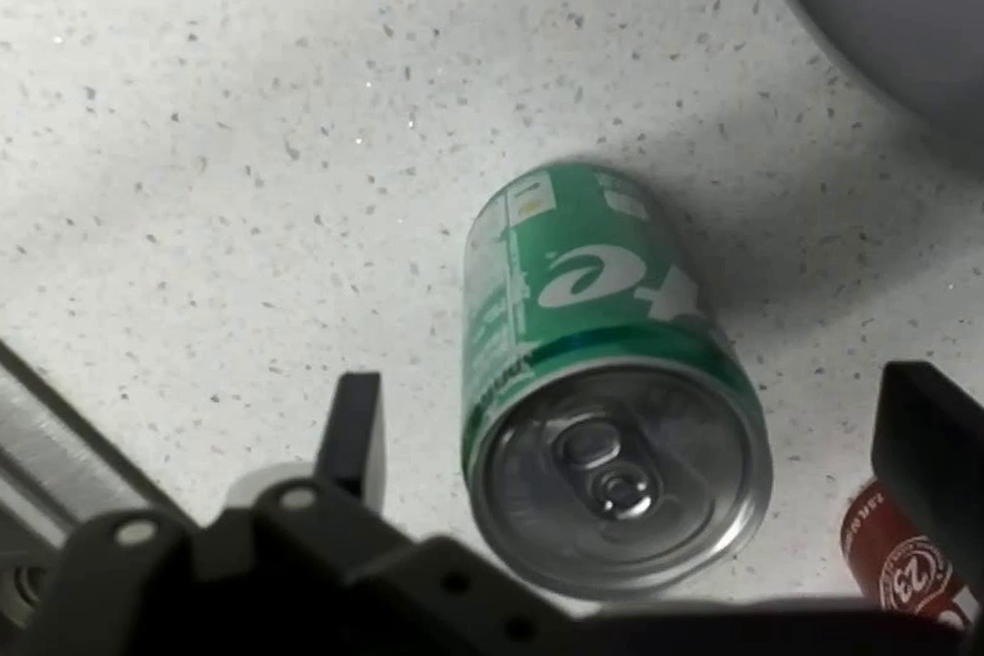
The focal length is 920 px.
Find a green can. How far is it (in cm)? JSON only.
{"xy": [607, 361], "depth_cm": 15.4}
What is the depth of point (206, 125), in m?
0.239
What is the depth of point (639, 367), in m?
0.154
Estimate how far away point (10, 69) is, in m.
0.232
